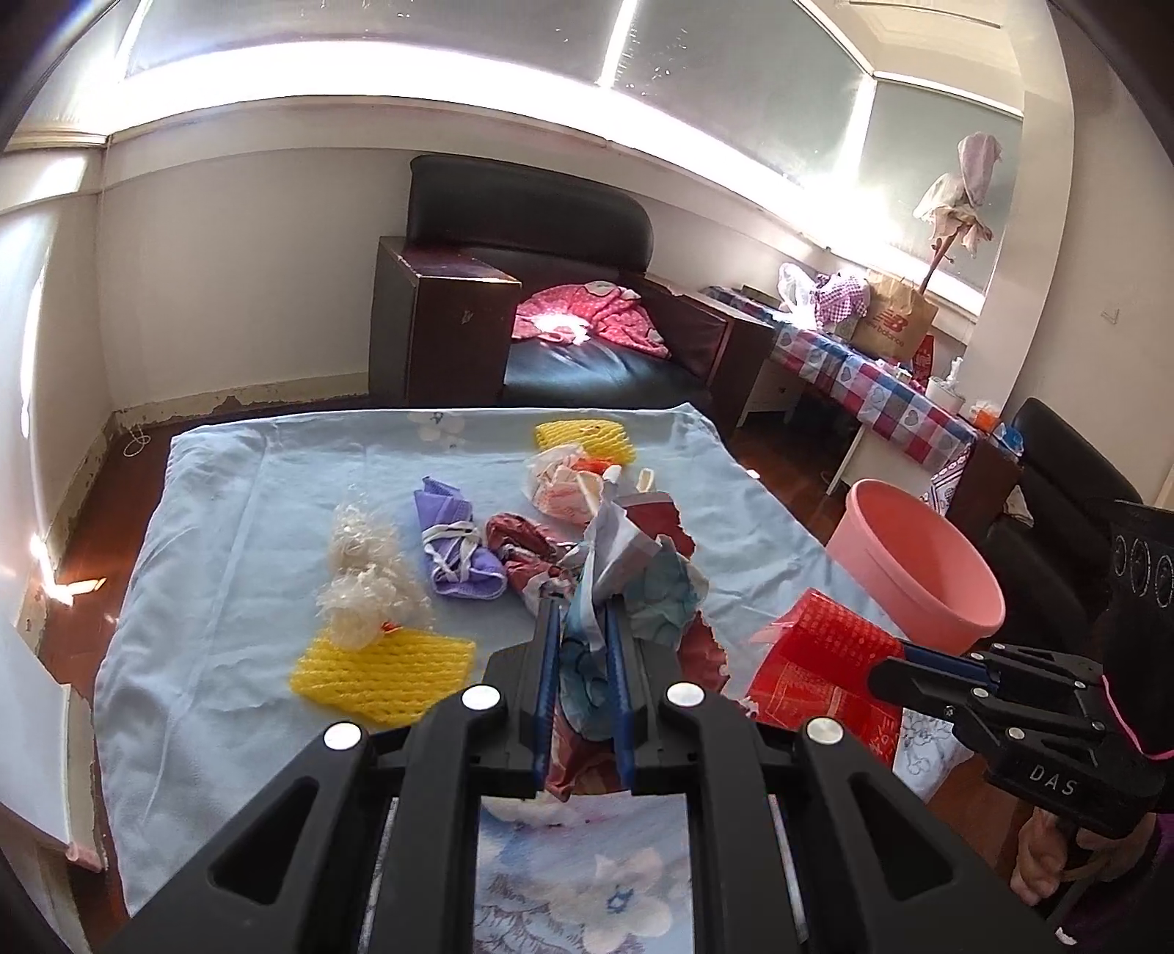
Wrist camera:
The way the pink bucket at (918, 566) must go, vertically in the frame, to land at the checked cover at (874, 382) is up.
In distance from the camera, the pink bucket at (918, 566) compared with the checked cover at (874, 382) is closer.
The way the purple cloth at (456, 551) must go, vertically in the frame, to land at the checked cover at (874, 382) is up.
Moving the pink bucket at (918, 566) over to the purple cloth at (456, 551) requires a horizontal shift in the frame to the left.
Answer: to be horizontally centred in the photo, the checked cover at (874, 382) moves left.
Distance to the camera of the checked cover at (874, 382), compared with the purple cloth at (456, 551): farther.
